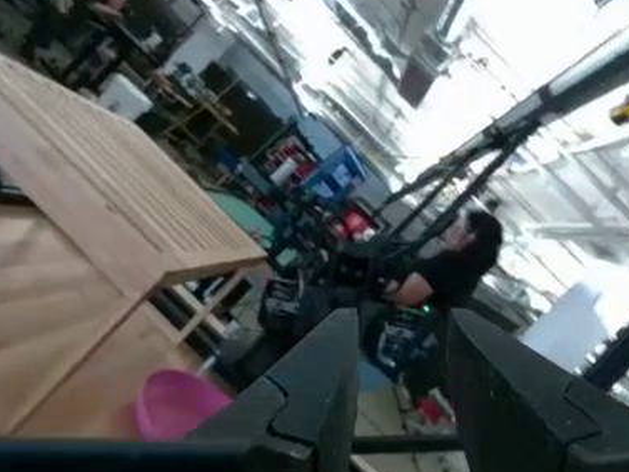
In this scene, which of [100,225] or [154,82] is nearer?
[100,225]

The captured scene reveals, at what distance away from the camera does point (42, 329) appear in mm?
528

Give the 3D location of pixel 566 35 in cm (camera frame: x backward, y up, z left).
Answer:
(-328.8, 126.9, -159.5)

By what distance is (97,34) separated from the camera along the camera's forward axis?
527.1cm

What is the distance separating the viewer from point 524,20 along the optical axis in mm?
3540

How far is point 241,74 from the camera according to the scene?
528.0 centimetres

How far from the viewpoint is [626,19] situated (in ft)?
8.13

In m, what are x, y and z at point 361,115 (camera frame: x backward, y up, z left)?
(-5.207, 1.159, -0.460)

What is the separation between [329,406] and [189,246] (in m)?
0.39

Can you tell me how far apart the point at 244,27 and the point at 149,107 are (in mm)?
1190

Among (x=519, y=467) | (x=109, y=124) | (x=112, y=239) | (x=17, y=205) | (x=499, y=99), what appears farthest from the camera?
(x=499, y=99)

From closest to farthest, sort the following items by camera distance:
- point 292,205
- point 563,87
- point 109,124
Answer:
point 109,124, point 292,205, point 563,87

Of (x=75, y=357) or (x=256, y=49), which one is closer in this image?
(x=75, y=357)

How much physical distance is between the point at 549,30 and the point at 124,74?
3.85 meters

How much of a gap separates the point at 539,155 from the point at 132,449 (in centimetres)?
515.1

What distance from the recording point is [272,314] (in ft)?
2.12

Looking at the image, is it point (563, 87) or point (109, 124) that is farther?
point (563, 87)

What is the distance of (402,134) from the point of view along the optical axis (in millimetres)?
5172

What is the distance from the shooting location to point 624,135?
357.2cm

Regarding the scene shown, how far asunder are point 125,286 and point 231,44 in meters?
5.31

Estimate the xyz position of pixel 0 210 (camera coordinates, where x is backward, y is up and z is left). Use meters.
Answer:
(-0.667, 0.029, 0.368)

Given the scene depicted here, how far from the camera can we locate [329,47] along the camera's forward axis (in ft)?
17.12

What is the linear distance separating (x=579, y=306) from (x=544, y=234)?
29.23 inches
